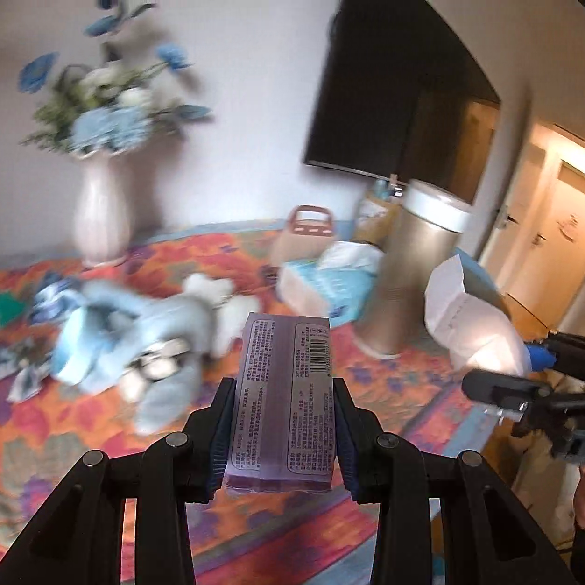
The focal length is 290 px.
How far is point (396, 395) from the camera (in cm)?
27.7
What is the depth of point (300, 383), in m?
0.109
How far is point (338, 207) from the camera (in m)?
0.726
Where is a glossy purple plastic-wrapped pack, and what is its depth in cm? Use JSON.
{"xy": [282, 447], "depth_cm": 8.9}
